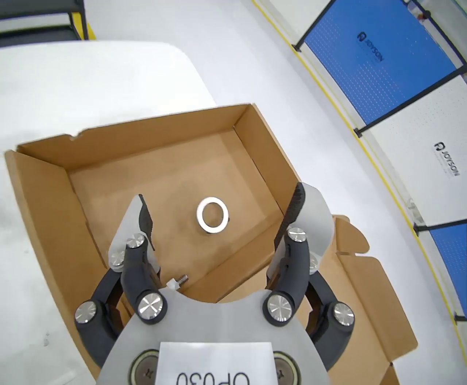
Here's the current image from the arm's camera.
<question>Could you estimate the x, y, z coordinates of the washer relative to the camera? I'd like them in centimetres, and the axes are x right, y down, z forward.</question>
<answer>(-3.2, 3.3, 25.7)</answer>
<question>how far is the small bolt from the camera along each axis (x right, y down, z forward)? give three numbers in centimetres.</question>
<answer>(-5.3, 11.2, 22.2)</answer>
